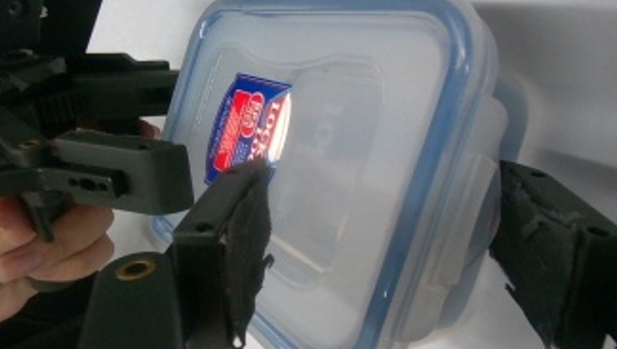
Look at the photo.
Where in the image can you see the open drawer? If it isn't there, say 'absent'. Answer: absent
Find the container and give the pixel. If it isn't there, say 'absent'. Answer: (355,182)
